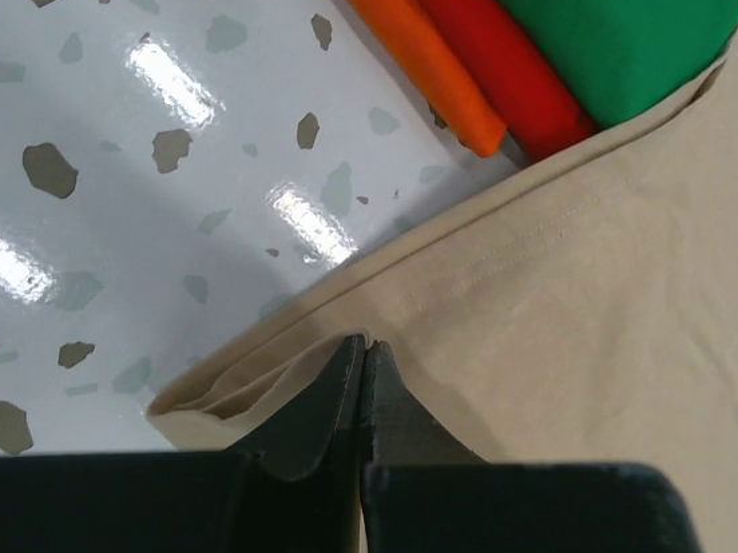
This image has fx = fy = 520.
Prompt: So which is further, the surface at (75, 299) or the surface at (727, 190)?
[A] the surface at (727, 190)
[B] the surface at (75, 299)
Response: [A] the surface at (727, 190)

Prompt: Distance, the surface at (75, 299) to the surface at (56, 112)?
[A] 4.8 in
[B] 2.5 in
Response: [B] 2.5 in

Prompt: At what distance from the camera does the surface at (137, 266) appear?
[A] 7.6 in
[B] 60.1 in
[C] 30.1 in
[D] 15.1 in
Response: [A] 7.6 in

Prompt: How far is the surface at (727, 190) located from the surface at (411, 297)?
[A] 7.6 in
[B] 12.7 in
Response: [A] 7.6 in

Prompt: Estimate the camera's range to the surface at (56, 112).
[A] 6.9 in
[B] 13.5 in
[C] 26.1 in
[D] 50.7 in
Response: [A] 6.9 in

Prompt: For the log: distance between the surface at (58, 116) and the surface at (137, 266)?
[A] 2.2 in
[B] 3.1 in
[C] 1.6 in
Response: [A] 2.2 in

